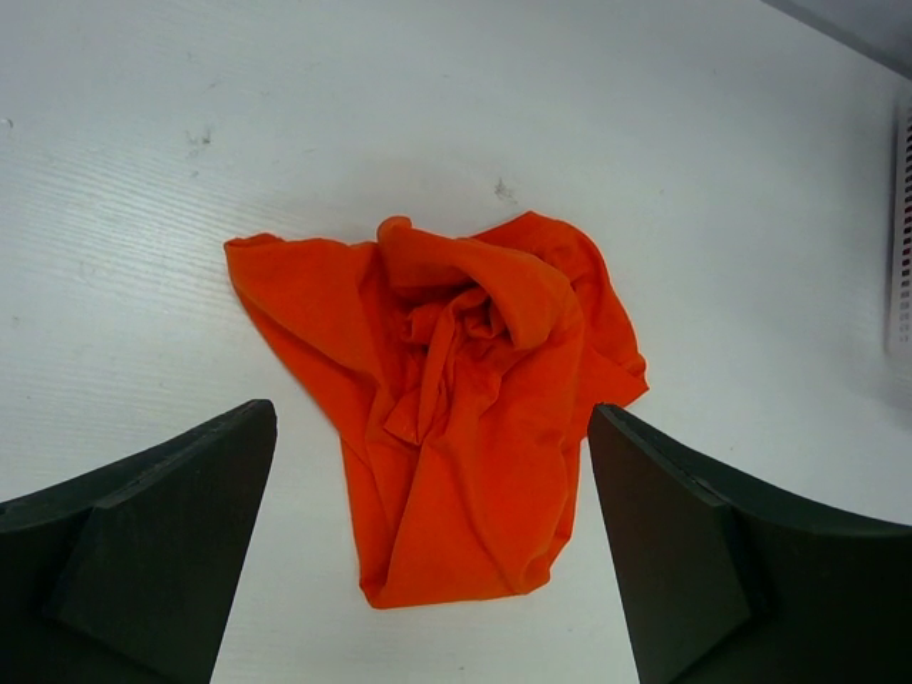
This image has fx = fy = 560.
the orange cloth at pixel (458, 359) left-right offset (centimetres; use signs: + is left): -1
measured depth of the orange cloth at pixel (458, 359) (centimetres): 32
